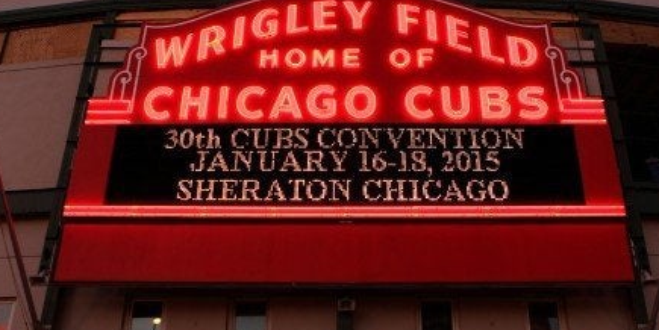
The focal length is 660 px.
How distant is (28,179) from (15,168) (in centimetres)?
39

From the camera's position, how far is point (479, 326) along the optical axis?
34.5 ft

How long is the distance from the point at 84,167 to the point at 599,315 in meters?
8.72

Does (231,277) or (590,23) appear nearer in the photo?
(231,277)

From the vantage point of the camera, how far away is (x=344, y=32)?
12.2m

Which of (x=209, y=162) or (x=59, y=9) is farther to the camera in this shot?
(x=59, y=9)

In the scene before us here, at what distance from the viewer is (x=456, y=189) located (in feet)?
34.3

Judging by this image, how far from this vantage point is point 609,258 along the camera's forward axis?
9859mm

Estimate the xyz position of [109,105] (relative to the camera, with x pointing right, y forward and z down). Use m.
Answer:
(-3.80, 11.59, -1.04)

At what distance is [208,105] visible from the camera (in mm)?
11554

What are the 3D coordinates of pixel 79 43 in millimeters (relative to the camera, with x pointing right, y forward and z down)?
(-5175, 13867, -2531)

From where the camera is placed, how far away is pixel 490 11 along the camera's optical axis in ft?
44.1

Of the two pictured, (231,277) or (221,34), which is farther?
(221,34)

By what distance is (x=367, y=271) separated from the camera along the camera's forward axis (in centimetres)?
996

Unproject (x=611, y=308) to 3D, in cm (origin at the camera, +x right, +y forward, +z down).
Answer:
(459, 1060, 233)

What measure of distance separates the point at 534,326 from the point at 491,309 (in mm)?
750

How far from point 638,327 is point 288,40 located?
7755mm

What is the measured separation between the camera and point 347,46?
39.8 ft

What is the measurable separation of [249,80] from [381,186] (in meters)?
3.21

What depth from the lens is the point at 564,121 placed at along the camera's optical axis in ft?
36.2

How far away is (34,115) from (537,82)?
959cm
